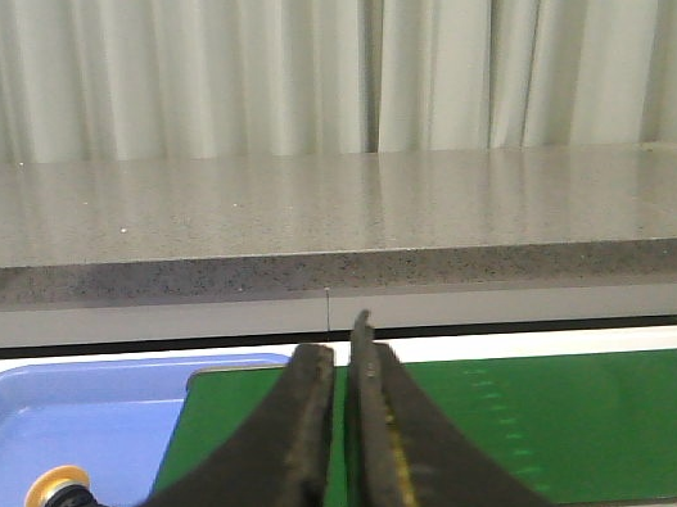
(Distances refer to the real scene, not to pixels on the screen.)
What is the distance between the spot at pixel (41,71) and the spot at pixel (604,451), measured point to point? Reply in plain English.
The distance of the spot at pixel (41,71) from the spot at pixel (604,451) is about 1106 mm.
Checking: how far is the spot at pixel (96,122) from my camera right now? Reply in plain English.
The camera is separated from the spot at pixel (96,122) by 1171 mm.
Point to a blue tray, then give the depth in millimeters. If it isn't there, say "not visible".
(49,419), 524 mm
